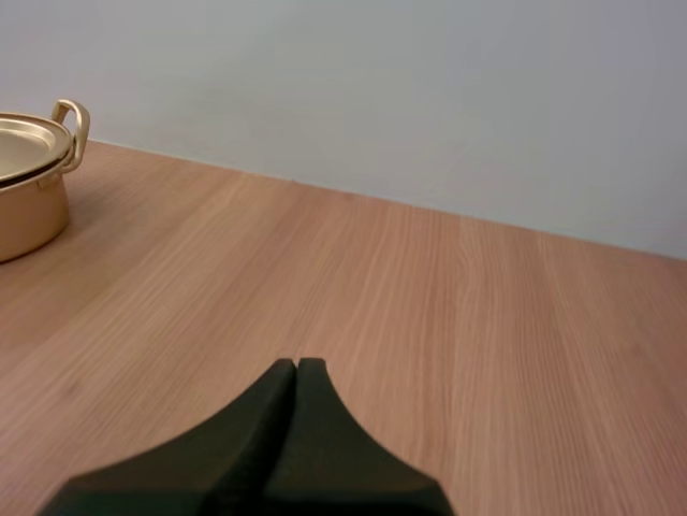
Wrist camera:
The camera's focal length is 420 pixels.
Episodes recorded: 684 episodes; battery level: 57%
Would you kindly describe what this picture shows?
A dark gripper points over a wood-grain surface with a gold-coloured lidded pot at the left edge and a plain pale wall behind.
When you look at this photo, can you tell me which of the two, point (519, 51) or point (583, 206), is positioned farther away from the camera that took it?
Point (583, 206) is farther.
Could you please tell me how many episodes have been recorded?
684 episodes have been recorded.
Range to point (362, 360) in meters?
Its depth is about 0.289 meters.
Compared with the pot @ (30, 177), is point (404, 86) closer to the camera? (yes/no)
no
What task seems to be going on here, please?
No particular task is clear, as the dark gripper is just pointing out over a mostly empty surface with a lidded pot off to the left.
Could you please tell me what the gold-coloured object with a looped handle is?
A pot with a lid
